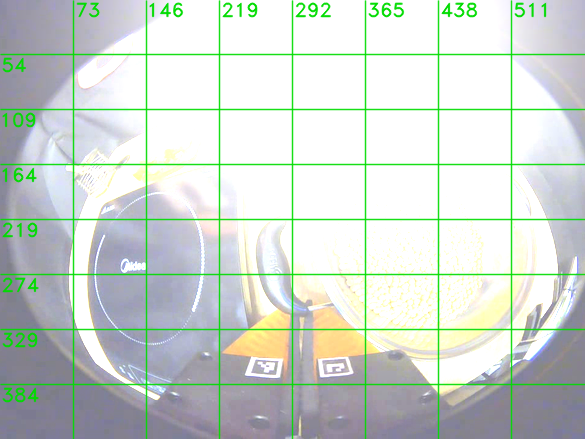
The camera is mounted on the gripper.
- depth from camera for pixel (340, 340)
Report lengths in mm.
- The range from the camera to pixel (340, 340) is 76 mm.
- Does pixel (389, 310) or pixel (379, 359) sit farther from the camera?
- Of pixel (389, 310) and pixel (379, 359), the one farther from the camera is pixel (389, 310).
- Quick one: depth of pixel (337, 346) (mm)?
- The z-distance from the camera to pixel (337, 346) is 71 mm.
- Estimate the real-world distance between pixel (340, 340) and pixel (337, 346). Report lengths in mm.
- The straight-line distance between pixel (340, 340) and pixel (337, 346) is 6 mm.
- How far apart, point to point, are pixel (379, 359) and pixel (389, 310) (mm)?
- Pixel (379, 359) and pixel (389, 310) are 65 mm apart.
